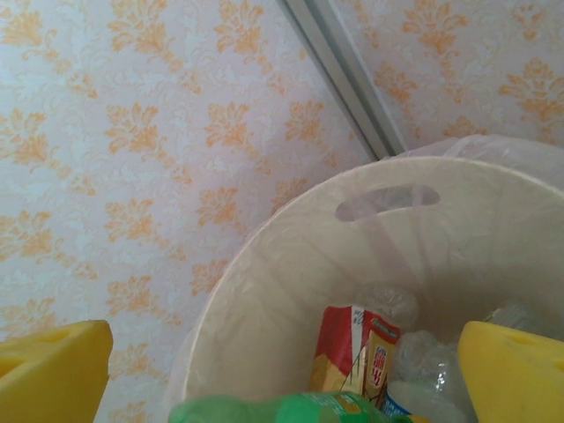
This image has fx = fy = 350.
Tell me if the bin at (x=265, y=292) is beyond 20cm from the camera.
Yes.
Point (x=41, y=285) is how far from the camera (centimeters)?
Around 34.2cm.
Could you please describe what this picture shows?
A gripper with yellow fingers is positioned with a green item over a pale, plastic-lined bin containing discarded packaging, beside a wall with floral wallpaper.
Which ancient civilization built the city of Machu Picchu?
The Inca civilization
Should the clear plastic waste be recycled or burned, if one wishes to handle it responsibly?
Recycled
Give me the depth of the point at (x=339, y=74). Use centimeters.
Around 38.0cm.
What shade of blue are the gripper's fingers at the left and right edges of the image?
Yellow
